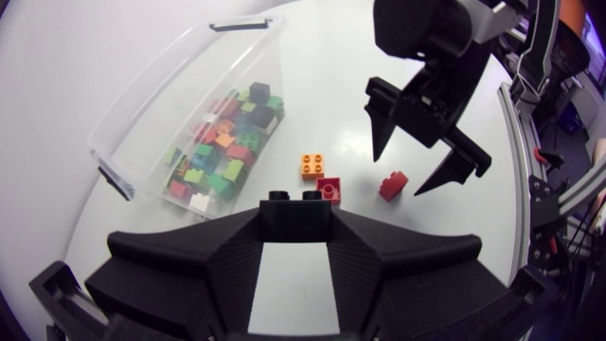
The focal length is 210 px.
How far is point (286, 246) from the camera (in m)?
0.262
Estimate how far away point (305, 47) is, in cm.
50.9
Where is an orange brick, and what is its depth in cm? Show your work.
Position in the image: (312, 160)
Endpoints: (312, 154), (312, 178)
Size in the image = 178 − 154 = 24 px
Real size ≈ 3.4 cm
Distance from the camera = focal length × real size / size in the image = 210 × 3.4 / 24 = 29.8 cm
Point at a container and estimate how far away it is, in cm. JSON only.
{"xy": [182, 134], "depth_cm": 15.5}
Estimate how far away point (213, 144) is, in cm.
21.7
